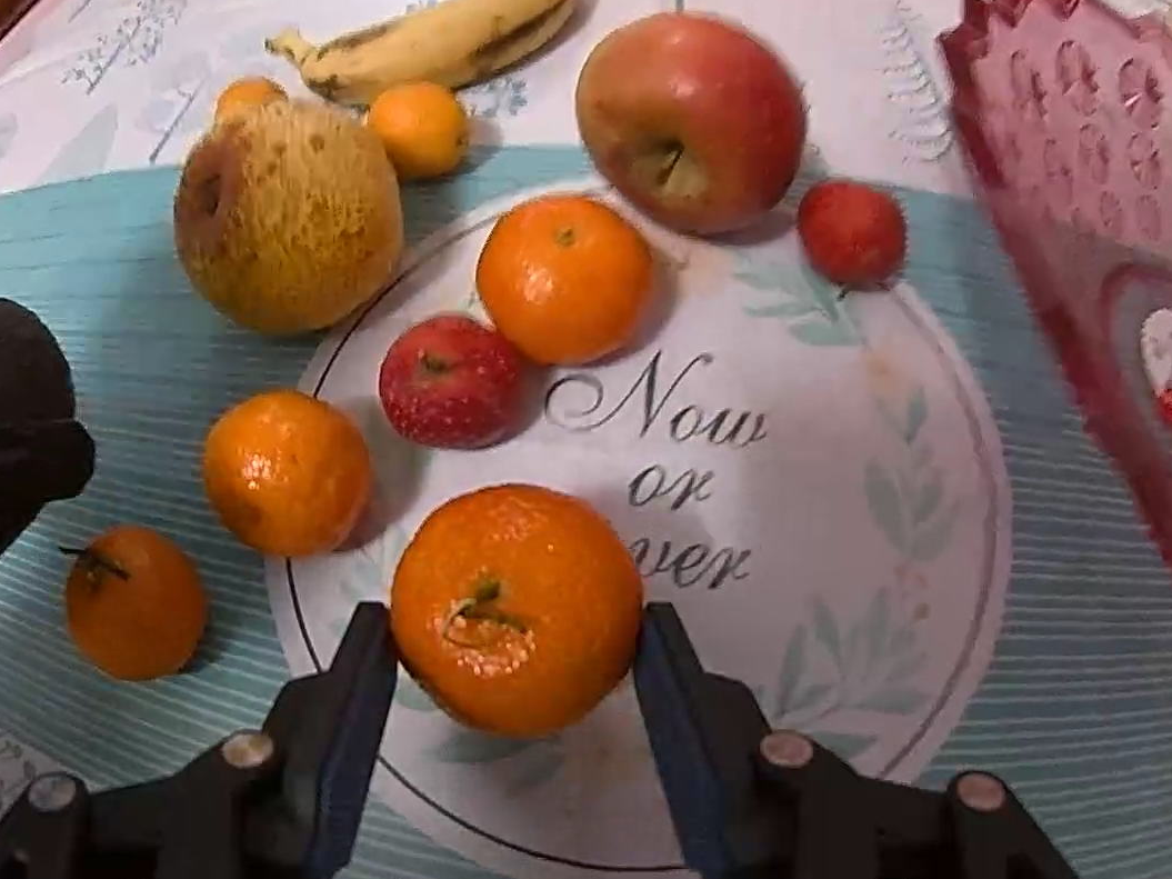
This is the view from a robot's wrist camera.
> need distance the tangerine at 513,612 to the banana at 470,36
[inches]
around 8.3 in
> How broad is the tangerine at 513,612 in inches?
around 1.7 in
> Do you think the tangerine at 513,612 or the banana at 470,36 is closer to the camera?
the tangerine
